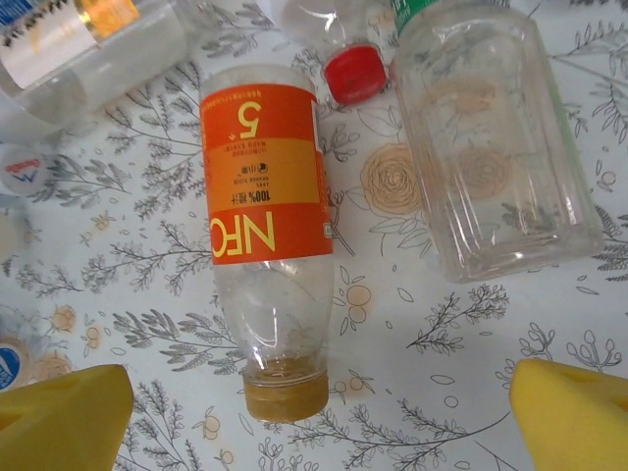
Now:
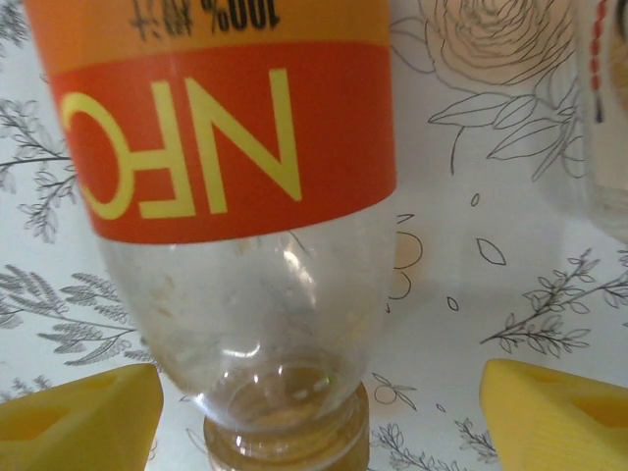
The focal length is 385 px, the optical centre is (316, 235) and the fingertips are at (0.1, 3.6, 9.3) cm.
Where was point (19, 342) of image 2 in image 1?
[147, 357]
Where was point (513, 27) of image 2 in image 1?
[402, 190]
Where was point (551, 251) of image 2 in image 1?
[435, 294]
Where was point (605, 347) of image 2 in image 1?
[473, 348]
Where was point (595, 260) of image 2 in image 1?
[457, 298]
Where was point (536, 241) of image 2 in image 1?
[427, 289]
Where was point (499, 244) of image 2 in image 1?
[409, 291]
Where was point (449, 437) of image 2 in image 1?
[395, 412]
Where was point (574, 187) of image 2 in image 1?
[440, 260]
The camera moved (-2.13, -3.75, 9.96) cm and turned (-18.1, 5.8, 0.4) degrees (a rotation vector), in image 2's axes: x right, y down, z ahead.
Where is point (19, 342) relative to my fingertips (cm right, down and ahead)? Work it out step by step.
Match in image 1: (147, 357)
Lens distortion: small
Corrected for the turn = (147, 357) rotated by (18.1, -5.8, -0.4) degrees = (108, 236)
Parallax in y = 236 - 342 = -106 px
Pixels from centre = 236 - 235 = 1 px
Depth = (focal length · move down - pixels from centre · move ahead) / parallax = (385 · (-3.75) - 1 · 9.96) / (-106) = (-1443.75 - 9.96) / (-106) = -1453.71 / (-106) = 13.7 cm
Right of the camera ≈ -10.8 cm
Down from the camera ≈ 3.9 cm
Offset = (right, down, depth) - fingertips = (-10.8, 3.9, 13.7) - (0.1, 3.6, 9.3) = (-10.9, 0.3, 4.4) cm
Would the fingertips close on that exact spot? no
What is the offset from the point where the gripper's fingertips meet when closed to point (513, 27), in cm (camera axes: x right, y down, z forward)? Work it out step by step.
Match in image 1: (402, 190)
Lens distortion: small
Corrected for the turn = (402, 190) rotated by (18.1, -5.8, -0.4) degrees = (367, 59)
Parallax in x = 367 - 513 = -146 px
Pixels from centre = 367 - 316 = 51 px
Depth = (focal length · move right - pixels from centre · move ahead) / parallax = (385 · (-2.13) - 51 · 9.96) / (-146) = (-820.05 - 507.96) / (-146) = -1328.01 / (-146) = 9.1 cm
Right of the camera = (x - centre x) · depth / focal length = (513 - 316) · 9.1 / 385 = 4.7 cm
Down from the camera = (y - centre y) · depth / focal length = (27 - 235) · 9.1 / 385 = -4.9 cm
Offset = (right, down, depth) - fingertips = (4.7, -4.9, 9.1) - (0.1, 3.6, 9.3) = (4.6, -8.5, -0.2) cm
Would the fingertips close on that exact spot? no
